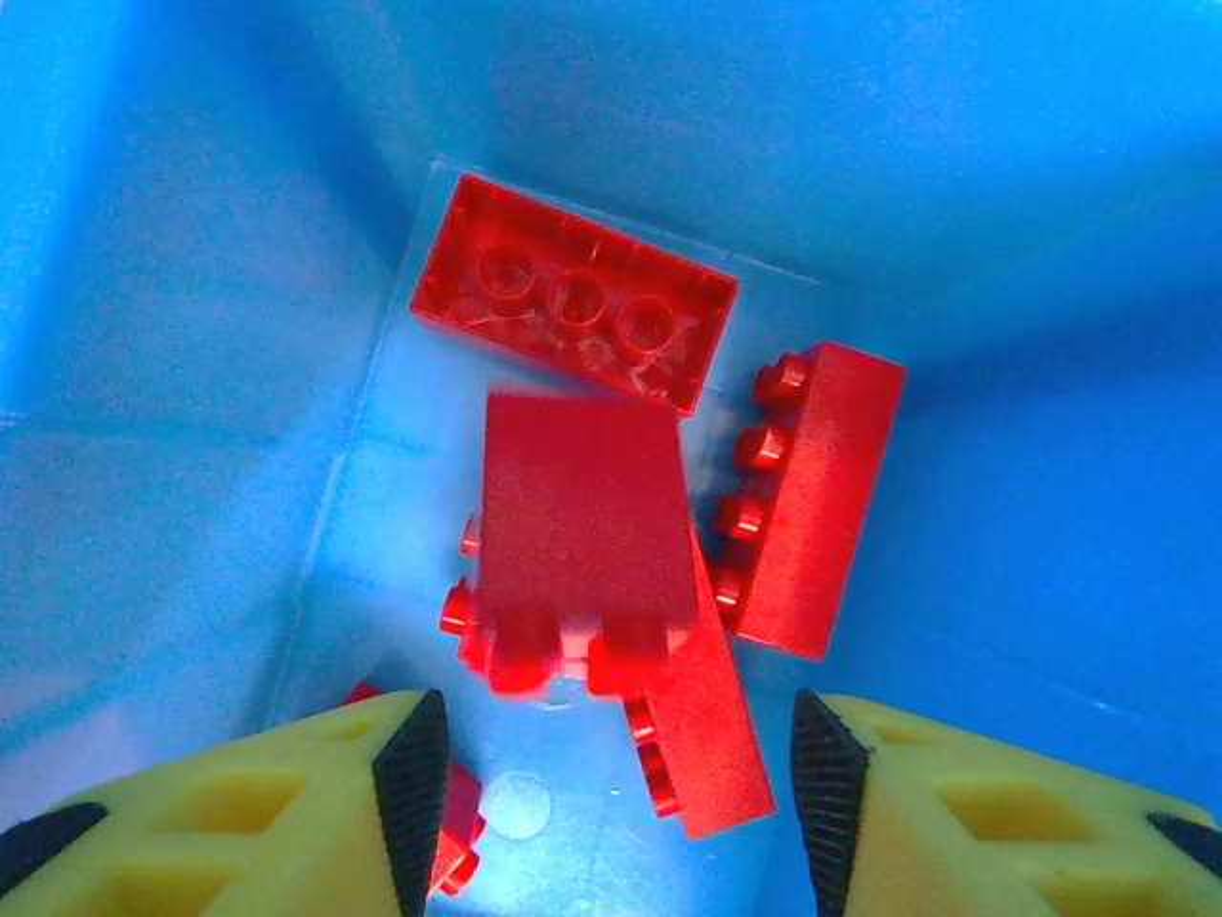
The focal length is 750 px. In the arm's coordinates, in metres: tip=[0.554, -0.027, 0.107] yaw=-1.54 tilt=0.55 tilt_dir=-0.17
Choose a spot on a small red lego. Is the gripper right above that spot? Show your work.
Small red lego: at (583, 593)
Going straight down, the gripper lands at: (608, 698)
Offset right in the image: about -0.004 m
Offset up in the image: about 0.015 m
Image right, in the arm's axes = (cos(yaw), sin(yaw)) = (cos(-1.54), sin(-1.54)) = (0.031, -1.000)
Image up, in the arm's axes = (-sin(yaw), cos(yaw)) = (1.000, 0.031)
Move = offset right * image right + offset up * image up = -0.004 * (0.031, -1.000) + 0.015 * (1.000, 0.031) = (0.015, 0.004) m
Goal = tip + move = (0.554, -0.027) + (0.015, 0.004) = (0.569, -0.023) m
Distance to move = sqrt(0.015^2 + 0.004^2) = 0.016 m
Lined up (within 0.02 m)? 0.016 < 0.02, so yes
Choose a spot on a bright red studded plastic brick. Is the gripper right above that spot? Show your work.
Bright red studded plastic brick: at (690, 725)
Going straight down, the gripper lands at: (608, 698)
Offset right in the image: about 0.020 m
Offset up in the image: about -0.017 m
Image right, in the arm's axes = (cos(yaw), sin(yaw)) = (cos(-1.54), sin(-1.54)) = (0.031, -1.000)
Image up, in the arm's axes = (-sin(yaw), cos(yaw)) = (1.000, 0.031)
Move = offset right * image right + offset up * image up = 0.020 * (0.031, -1.000) + (-0.017) * (1.000, 0.031) = (-0.016, -0.021) m
Goal = tip + move = (0.554, -0.027) + (-0.016, -0.021) = (0.538, -0.048) m
Distance to move = sqrt((-0.016)^2 + (-0.021)^2) = 0.026 m
Lined up (within 0.02 m)? 0.026 >= 0.02, so no
